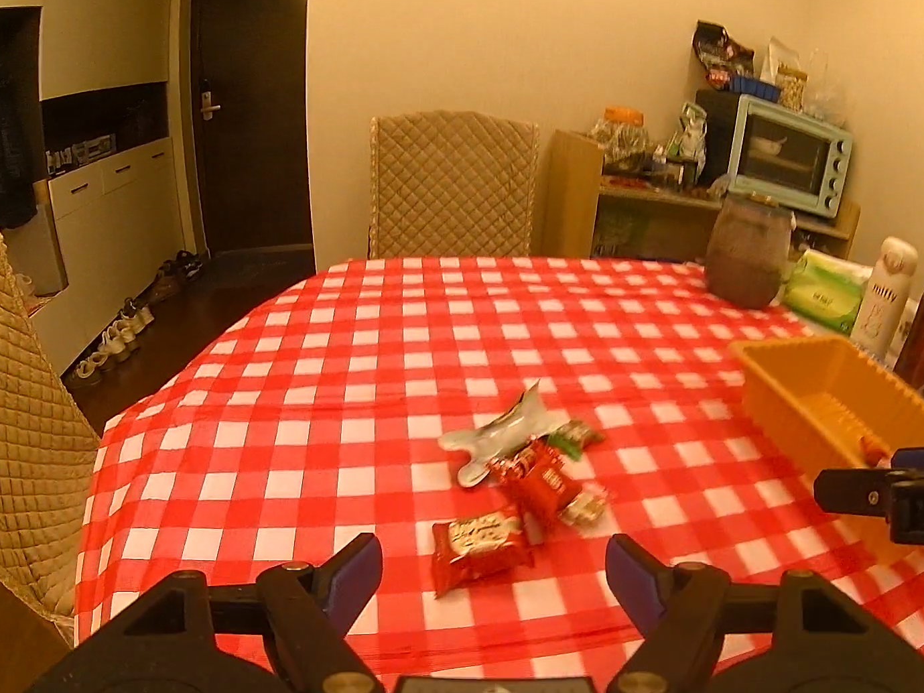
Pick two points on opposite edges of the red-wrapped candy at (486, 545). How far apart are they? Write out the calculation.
Actual span ≈ 5.8 cm
Opposite edges: (433, 561), (525, 534)
Span in pixels = sqrt((525 - 433)^2 + (561 - 534)^2) = 96 px
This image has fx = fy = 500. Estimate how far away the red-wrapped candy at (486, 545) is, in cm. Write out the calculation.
Depth = focal length * actual span / span in pixels = 500 * 5.8 / 96 = 30.2 cm
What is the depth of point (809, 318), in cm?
68.6
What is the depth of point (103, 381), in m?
1.684
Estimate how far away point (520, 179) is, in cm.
119.0
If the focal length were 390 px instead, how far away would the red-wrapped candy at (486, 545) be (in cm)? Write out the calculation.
Depth = focal length * actual span / span in pixels = 390 * 5.8 / 96 = 23.6 cm
